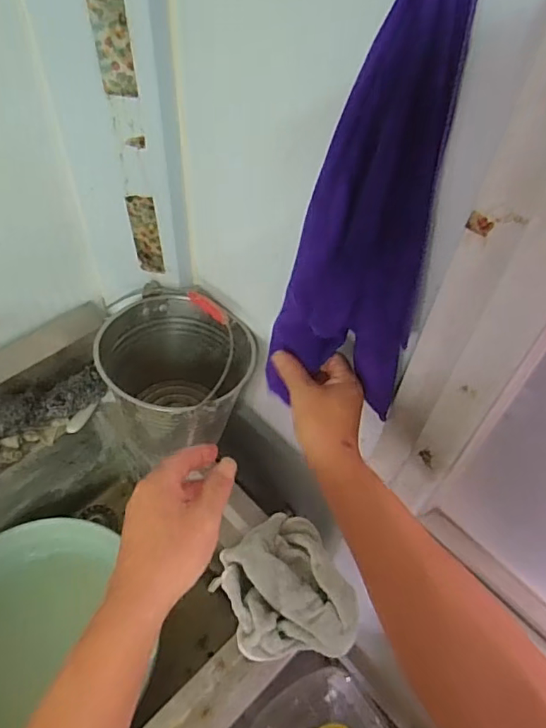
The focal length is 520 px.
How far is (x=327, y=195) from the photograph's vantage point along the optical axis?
450mm

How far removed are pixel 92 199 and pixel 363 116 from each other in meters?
0.518

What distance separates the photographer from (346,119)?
407 millimetres

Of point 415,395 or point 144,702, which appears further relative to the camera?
point 144,702

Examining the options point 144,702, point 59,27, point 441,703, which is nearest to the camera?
point 441,703

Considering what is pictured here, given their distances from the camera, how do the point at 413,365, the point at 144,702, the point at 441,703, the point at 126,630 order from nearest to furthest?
the point at 126,630, the point at 441,703, the point at 413,365, the point at 144,702

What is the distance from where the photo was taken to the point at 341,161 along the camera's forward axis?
1.401 feet

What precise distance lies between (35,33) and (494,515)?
2.766 feet

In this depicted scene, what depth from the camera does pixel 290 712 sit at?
1.109 metres

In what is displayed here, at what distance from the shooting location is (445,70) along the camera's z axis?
0.350 m

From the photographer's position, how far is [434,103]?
1.189 ft

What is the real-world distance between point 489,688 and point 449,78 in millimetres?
418

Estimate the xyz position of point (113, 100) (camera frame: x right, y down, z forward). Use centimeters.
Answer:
(-19.2, -31.8, 61.9)

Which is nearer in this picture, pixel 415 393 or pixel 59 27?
pixel 415 393

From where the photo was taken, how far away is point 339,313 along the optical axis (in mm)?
494

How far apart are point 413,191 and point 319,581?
519mm

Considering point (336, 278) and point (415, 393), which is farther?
point (415, 393)

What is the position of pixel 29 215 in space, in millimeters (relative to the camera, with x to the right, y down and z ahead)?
(-349, -213, 738)

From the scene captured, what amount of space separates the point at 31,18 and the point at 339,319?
504 millimetres

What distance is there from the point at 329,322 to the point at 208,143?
0.347 metres

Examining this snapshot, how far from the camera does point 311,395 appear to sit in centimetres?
52.0

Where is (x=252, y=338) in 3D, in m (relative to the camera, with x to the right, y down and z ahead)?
(-0.032, -0.040, 0.791)

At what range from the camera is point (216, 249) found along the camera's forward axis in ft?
2.563
